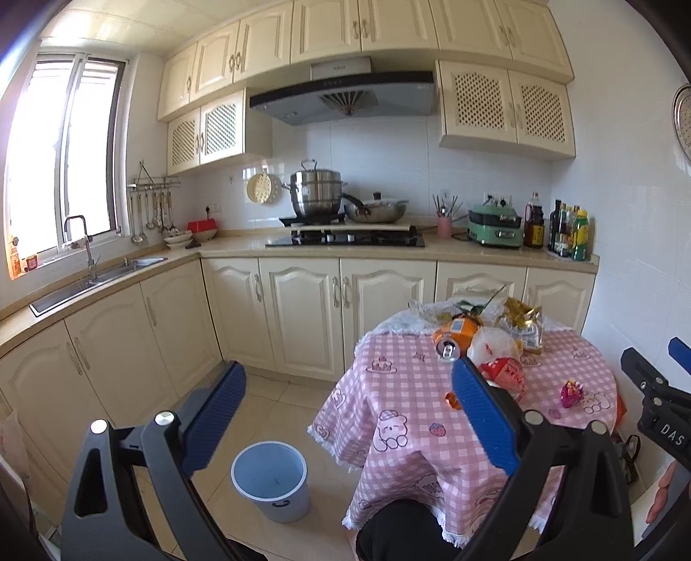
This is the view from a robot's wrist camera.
Which sits in front relative to the camera, the spot at pixel (462, 91) or the spot at pixel (218, 330)?

the spot at pixel (462, 91)

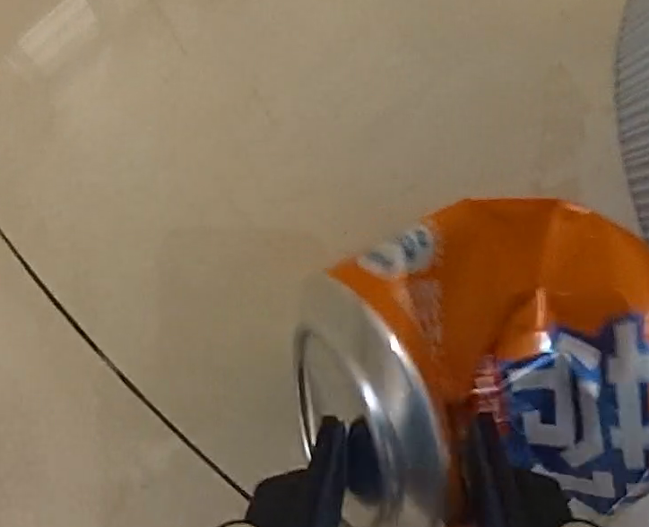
Which sits in front relative to the camera, the spot at pixel (82, 302) or the spot at pixel (528, 331)?

the spot at pixel (528, 331)

